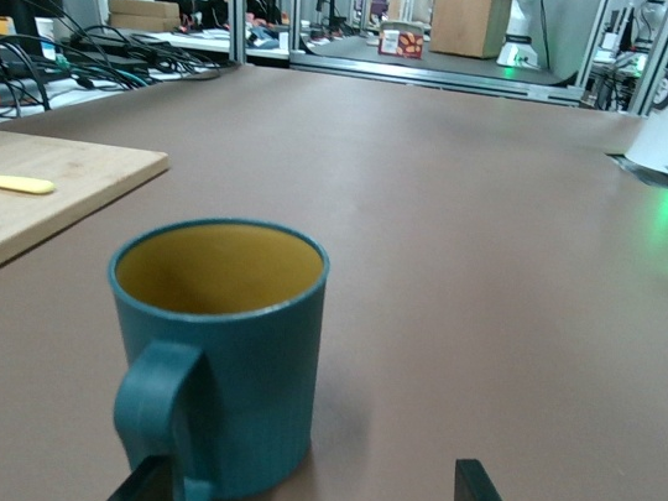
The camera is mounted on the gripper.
Query: how do i move the hand so it points straight at the cup seen at (219,297), left/right and up/down
Use centimeters. A rough figure will do. Don't use digits.
Result: left: five centimetres, up: five centimetres
Query: How far ahead of the fingertips, along the gripper's axis, is the cup seen at (219,297) in centimeters? A rough figure will do. Don't use digits.
Result: six centimetres
